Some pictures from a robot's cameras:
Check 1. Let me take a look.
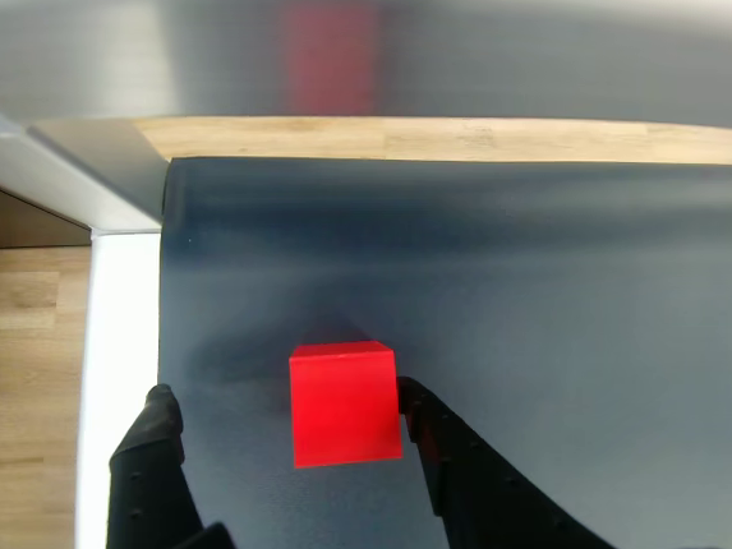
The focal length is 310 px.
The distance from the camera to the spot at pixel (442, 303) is 171 millimeters.
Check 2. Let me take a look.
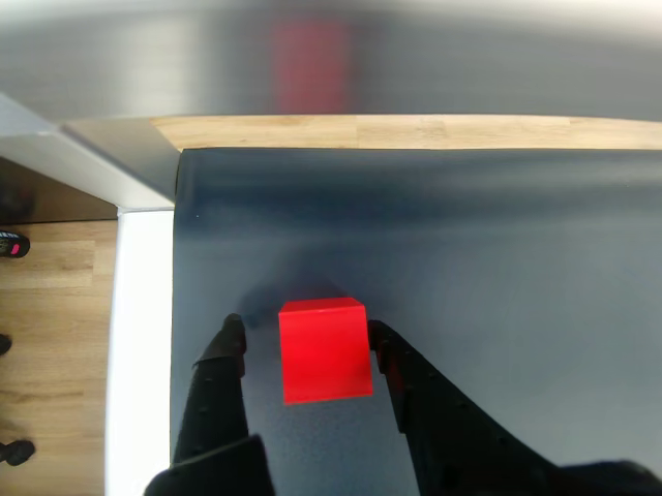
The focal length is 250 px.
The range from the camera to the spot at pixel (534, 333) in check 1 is 176 millimeters.
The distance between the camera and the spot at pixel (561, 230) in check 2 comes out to 172 millimeters.
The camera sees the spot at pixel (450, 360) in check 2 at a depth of 157 millimeters.
